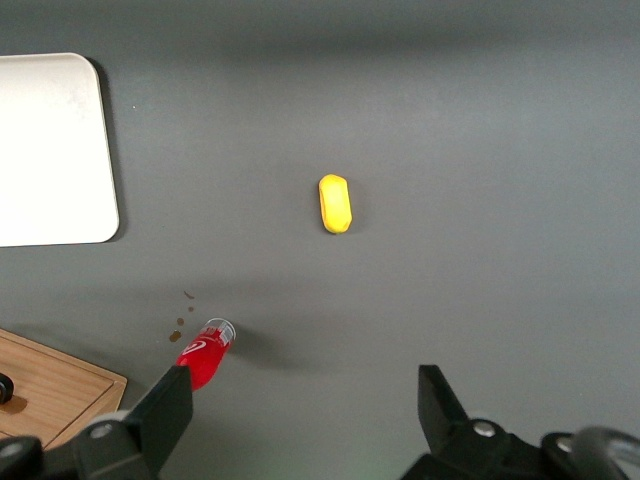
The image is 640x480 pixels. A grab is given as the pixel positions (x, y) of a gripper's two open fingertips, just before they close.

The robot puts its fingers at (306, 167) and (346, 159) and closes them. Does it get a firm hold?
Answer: No

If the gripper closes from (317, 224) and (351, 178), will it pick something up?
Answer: Yes

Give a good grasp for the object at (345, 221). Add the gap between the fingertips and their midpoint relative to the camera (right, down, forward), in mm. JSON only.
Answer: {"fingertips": [[314, 205], [355, 200]], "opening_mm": 59, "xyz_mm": [15, -53, 553]}

